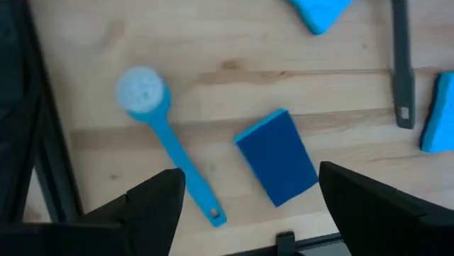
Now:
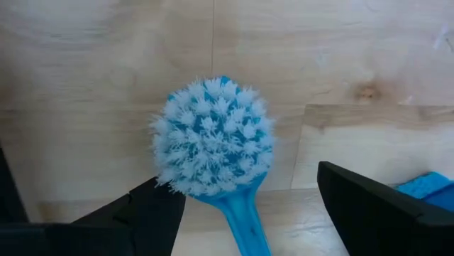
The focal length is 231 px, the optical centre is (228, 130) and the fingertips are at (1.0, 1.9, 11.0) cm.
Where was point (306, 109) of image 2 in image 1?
[200, 75]
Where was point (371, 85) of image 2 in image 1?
[230, 62]
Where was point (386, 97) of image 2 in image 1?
[240, 67]
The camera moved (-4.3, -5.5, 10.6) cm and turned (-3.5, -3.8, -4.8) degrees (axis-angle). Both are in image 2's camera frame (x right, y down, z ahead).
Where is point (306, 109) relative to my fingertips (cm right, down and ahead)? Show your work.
Same point in image 1: (200, 75)
Lens distortion: small
Corrected for the turn = (200, 75) rotated by (3.5, 3.8, 4.8) degrees = (220, 59)
Shift in x = 220 - 306 = -86 px
Pixels from centre = 220 - 228 = -8 px
Depth = (focal length * move right - pixels from centre * move ahead) / shift = (231 * (-4.3) - (-8) * 10.6) / (-86) = (-993.3 - (-84.8)) / (-86) = -908.5 / (-86) = 10.6 cm
Right of the camera = (x - centre x) * depth / focal length = (306 - 228) * 10.6 / 231 = 3.6 cm
Down from the camera = (y - centre y) * depth / focal length = (109 - 130) * 10.6 / 231 = -1.0 cm
Offset = (right, down, depth) - fingertips = (3.6, -1.0, 10.6) - (1.0, 1.9, 11.0) = (2.6, -2.9, -0.4) cm
Would closing now pinch that exact spot? no
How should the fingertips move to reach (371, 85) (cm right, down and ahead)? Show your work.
Same point in image 1: (230, 62)
Lens distortion: small
Corrected for the turn = (230, 62) rotated by (3.5, 3.8, 4.8) degrees = (252, 47)
Shift in x = 252 - 371 = -119 px
Pixels from centre = 252 - 228 = 24 px
Depth = (focal length * move right - pixels from centre * move ahead) / shift = (231 * (-4.3) - 24 * 10.6) / (-119) = (-993.3 - 254.4) / (-119) = -1247.7 / (-119) = 10.5 cm
Right of the camera = (x - centre x) * depth / focal length = (371 - 228) * 10.5 / 231 = 6.5 cm
Down from the camera = (y - centre y) * depth / focal length = (85 - 130) * 10.5 / 231 = -2.0 cm
Offset = (right, down, depth) - fingertips = (6.5, -2.0, 10.5) - (1.0, 1.9, 11.0) = (5.5, -3.9, -0.5) cm
Would closing now pinch that exact spot? no
